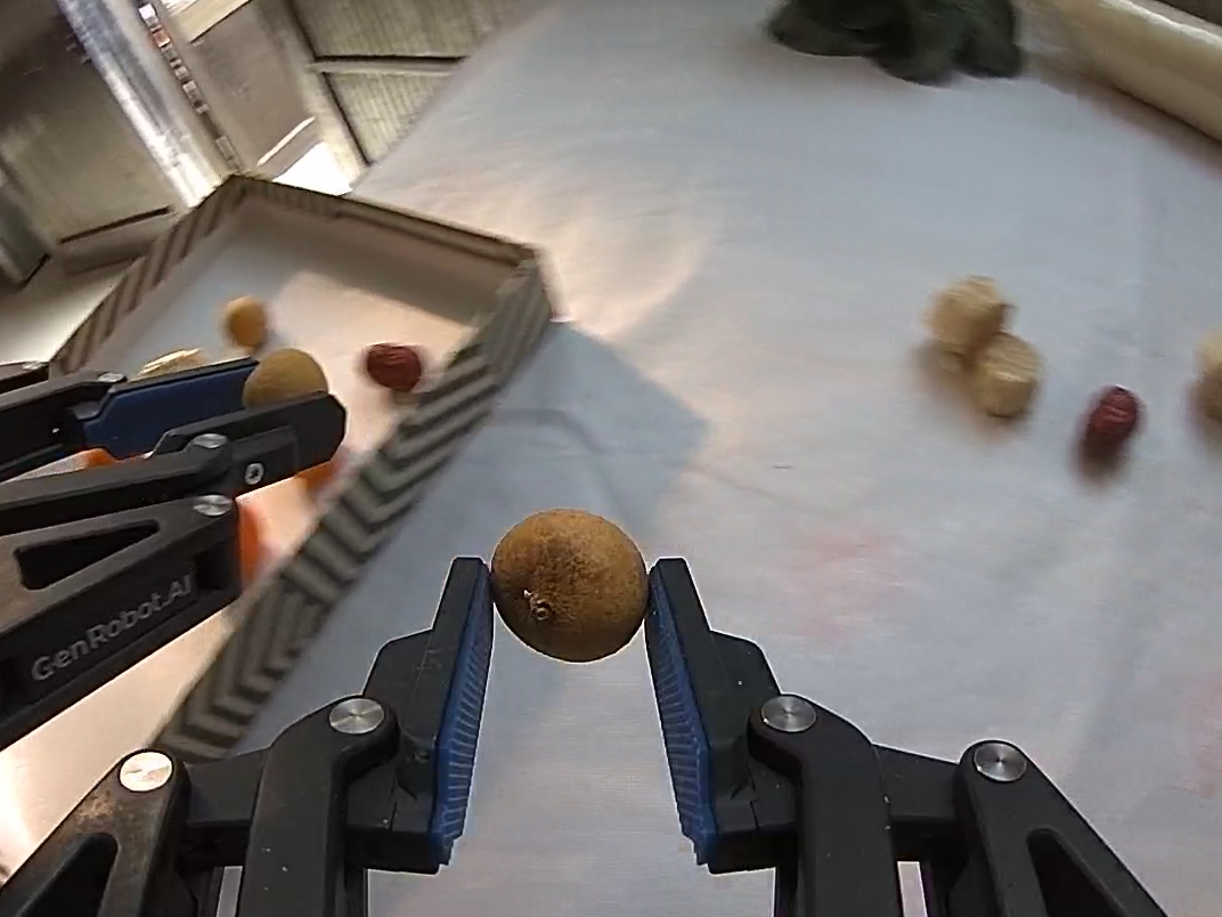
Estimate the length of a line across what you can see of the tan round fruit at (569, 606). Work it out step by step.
True span ~ 2.5 cm
Edges: (569, 510), (569, 660)
Span in pixels = 660 - 510 = 150 px
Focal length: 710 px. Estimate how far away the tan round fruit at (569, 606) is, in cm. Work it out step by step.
Depth = focal length * true span / span in pixels = 710 * 2.5 / 150 = 11.8 cm
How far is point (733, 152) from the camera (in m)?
0.317
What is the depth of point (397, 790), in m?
0.069
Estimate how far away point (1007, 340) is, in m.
0.208
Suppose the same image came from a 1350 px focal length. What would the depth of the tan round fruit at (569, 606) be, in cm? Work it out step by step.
Depth = focal length * true span / span in pixels = 1350 * 2.5 / 150 = 22.5 cm
